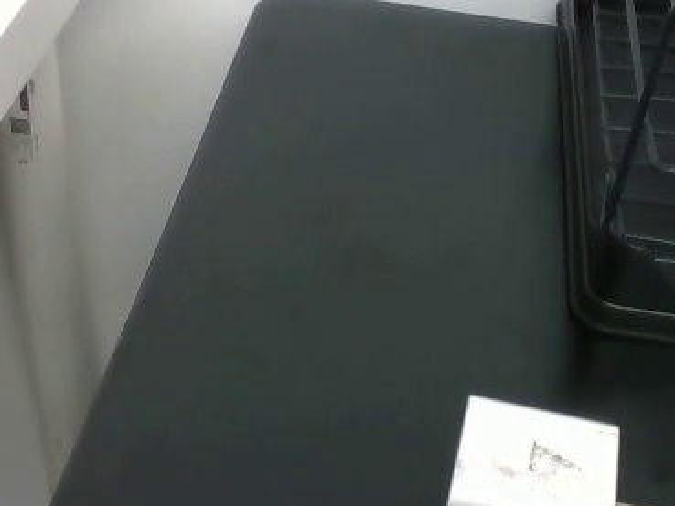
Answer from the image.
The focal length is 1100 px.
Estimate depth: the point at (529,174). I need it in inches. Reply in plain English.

The point at (529,174) lies at roughly 22.0 inches from the camera.

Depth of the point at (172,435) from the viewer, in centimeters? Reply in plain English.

The point at (172,435) is at a depth of 40.9 centimeters.

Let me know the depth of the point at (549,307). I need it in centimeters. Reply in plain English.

The point at (549,307) sits 47.8 centimeters from the camera.

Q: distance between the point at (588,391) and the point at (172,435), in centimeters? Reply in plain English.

The vector from the point at (588,391) to the point at (172,435) has a length of 16.4 centimeters.

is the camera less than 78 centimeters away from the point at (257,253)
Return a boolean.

True

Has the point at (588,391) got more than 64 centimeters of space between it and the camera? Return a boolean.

False

